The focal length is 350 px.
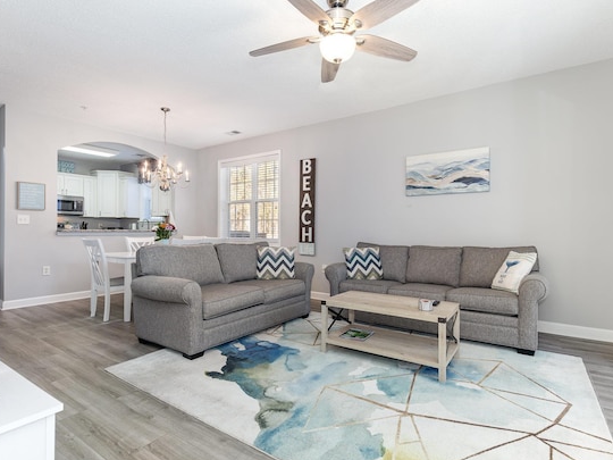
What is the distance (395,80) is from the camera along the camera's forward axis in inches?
143

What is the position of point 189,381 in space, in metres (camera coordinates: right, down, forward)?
(-0.79, 1.02, 2.37)

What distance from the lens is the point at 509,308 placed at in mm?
2846

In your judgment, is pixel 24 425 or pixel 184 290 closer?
pixel 24 425

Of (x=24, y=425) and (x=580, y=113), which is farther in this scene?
(x=580, y=113)

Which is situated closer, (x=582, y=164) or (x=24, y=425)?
(x=24, y=425)

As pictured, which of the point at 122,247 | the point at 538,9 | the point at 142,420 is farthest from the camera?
the point at 122,247

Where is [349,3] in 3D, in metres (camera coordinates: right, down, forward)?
(0.29, -1.55, 2.41)

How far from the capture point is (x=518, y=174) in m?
3.61

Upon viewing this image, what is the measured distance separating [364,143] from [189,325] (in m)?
3.21

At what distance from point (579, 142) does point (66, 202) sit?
849cm

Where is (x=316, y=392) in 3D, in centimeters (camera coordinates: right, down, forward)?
(6, 102, 219)

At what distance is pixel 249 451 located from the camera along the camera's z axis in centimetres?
163

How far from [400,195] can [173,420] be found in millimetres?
3450

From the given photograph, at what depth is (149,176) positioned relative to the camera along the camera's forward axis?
16.9 ft

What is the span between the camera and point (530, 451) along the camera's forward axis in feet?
5.30

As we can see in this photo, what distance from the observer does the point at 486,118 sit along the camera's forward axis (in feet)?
12.4

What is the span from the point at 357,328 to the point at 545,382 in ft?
4.55

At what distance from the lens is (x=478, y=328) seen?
299 centimetres

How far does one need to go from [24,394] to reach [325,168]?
431cm

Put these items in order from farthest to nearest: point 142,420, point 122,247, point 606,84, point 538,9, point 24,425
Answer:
point 122,247
point 606,84
point 538,9
point 142,420
point 24,425

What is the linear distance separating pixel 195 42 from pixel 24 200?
341 cm

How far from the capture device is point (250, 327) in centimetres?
322
